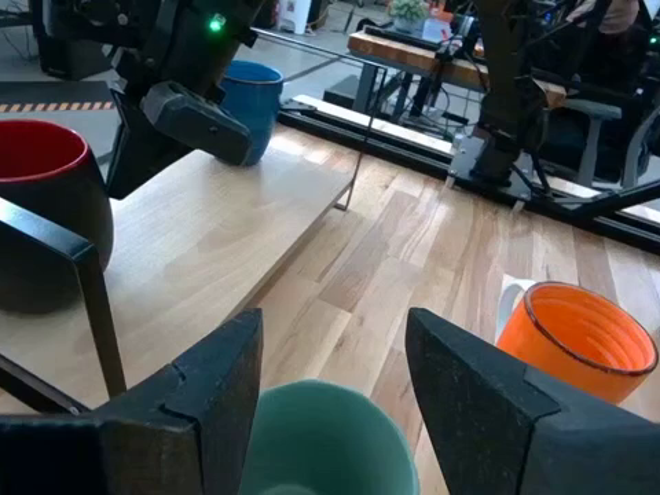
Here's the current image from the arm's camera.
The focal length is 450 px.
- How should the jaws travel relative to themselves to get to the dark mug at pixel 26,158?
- 0.197 meters left; 0.012 meters up; 0.207 meters forward
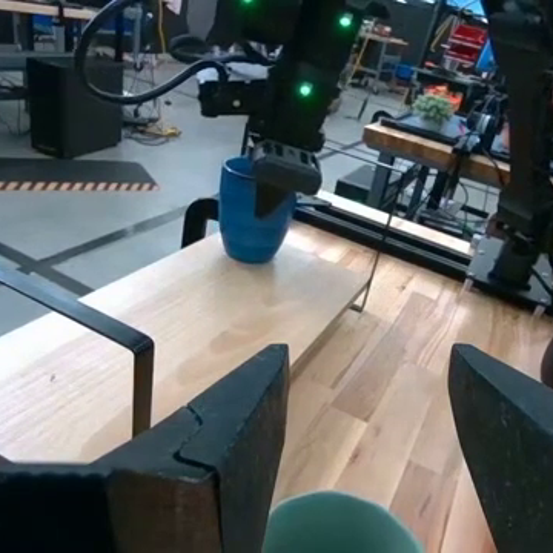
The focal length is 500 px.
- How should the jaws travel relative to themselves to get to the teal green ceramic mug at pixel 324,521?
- 0.013 meters left; 0.148 meters down; 0.101 meters forward
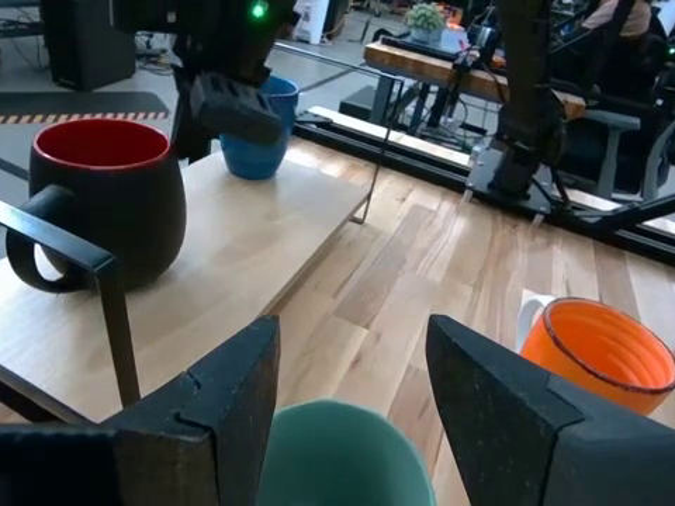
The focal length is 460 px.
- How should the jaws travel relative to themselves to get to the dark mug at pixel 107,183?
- 0.137 meters left; 0.004 meters up; 0.173 meters forward
